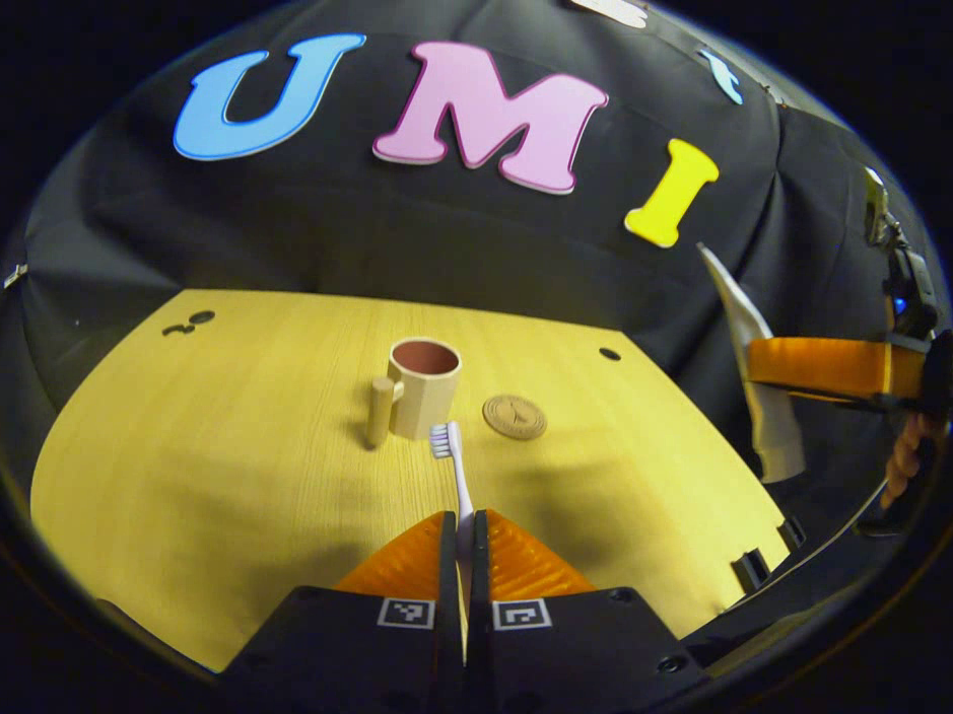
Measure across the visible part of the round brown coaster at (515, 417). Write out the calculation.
Physical span ≈ 8.9 cm
Opposite edges: (482, 406), (545, 427)
Apparent span = √((545 − 482)² + (427 − 406)²) = 66 px
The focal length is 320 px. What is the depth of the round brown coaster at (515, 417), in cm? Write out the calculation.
Distance = focal length × physical span ÷ apparent span = 320 × 8.9 ÷ 66 = 43.2 cm
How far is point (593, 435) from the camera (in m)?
0.421
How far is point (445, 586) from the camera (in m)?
0.078
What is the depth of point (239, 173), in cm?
33.1
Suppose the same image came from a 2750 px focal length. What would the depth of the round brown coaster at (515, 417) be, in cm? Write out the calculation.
Distance = focal length × physical span ÷ apparent span = 2750 × 8.9 ÷ 66 = 370.8 cm
